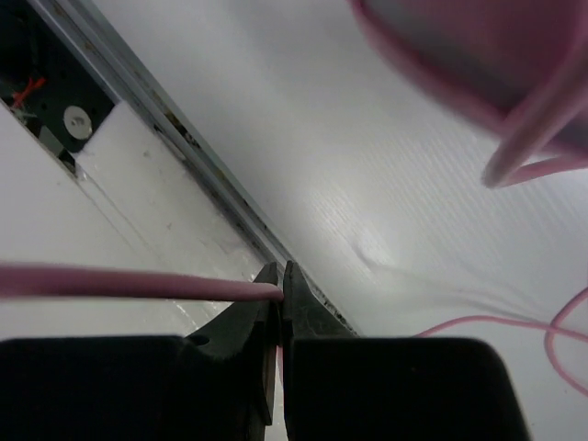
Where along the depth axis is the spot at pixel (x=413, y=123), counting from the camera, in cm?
26 centimeters
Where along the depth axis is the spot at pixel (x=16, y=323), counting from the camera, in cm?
49 centimeters
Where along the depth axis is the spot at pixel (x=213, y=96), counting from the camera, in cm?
29 centimeters
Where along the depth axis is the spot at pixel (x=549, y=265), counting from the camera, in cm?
26 centimeters
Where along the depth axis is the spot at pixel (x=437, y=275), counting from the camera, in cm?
29 centimeters
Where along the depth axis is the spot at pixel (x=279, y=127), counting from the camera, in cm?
29 centimeters
